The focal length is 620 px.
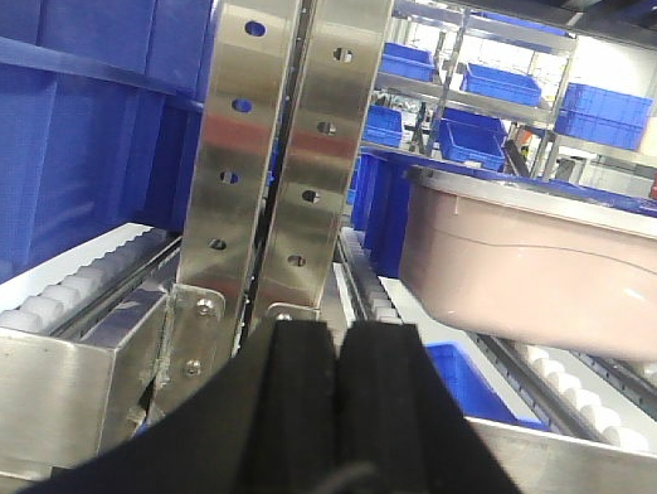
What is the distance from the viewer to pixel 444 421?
0.274ft

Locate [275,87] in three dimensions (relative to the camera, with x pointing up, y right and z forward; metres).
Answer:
(0.104, -0.035, 0.402)

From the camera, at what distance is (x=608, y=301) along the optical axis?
60.3 cm

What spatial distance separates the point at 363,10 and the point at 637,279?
37.9cm

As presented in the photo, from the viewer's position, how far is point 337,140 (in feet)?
1.409

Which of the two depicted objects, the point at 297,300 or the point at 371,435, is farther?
the point at 297,300

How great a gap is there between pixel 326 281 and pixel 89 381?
195 mm

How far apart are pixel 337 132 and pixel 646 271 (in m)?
0.349

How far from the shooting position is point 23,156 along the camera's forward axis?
0.401m

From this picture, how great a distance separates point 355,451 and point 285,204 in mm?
368

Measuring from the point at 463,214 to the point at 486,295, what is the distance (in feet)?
0.268

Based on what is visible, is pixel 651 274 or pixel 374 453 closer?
pixel 374 453

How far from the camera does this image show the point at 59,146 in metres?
0.450

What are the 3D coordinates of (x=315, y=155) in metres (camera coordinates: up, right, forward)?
(0.064, -0.009, 0.433)

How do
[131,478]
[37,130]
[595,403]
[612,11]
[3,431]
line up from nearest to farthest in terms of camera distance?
[131,478] < [3,431] < [37,130] < [595,403] < [612,11]

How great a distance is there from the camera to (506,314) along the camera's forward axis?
0.605 meters

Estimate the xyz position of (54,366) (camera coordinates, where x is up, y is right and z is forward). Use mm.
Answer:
(-60, -138, 314)

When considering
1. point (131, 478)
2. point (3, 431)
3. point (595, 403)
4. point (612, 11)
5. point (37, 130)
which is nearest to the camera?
point (131, 478)

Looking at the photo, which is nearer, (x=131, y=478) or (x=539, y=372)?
(x=131, y=478)

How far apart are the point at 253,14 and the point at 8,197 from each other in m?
0.196

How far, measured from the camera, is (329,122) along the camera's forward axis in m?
0.425

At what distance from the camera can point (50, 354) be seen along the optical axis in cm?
31.4

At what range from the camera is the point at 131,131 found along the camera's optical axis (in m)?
0.607
